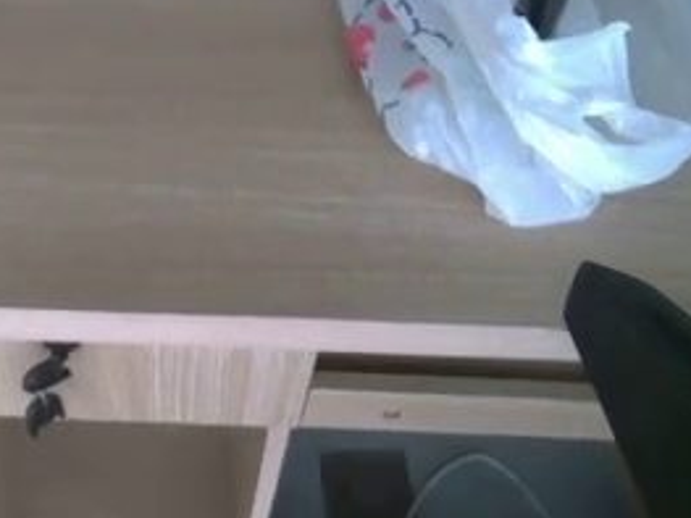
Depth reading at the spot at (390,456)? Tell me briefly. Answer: Around 118.8 cm.
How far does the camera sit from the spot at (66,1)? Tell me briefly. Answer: Estimated at 56.6 cm.
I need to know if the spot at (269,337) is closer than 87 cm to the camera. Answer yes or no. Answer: yes
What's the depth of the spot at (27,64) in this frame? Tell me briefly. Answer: Around 52.1 cm.
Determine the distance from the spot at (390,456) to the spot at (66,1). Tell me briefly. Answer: Looks like 79.8 cm.
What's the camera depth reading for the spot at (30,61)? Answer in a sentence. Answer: The camera is 52.3 cm from the spot at (30,61).
